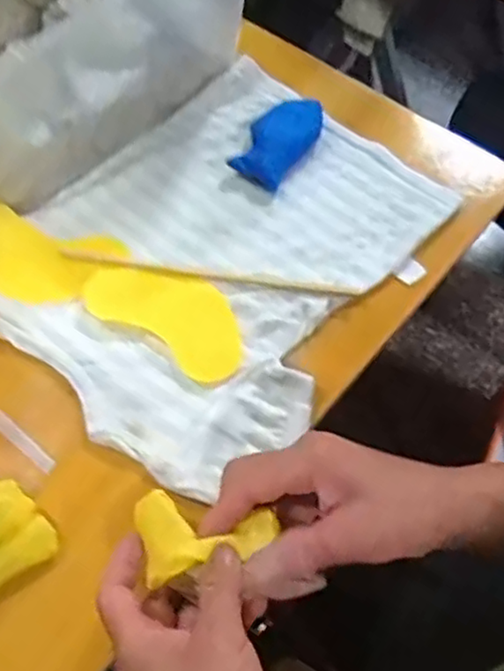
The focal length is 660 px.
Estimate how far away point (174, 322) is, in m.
0.47
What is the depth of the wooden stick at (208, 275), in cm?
48.8
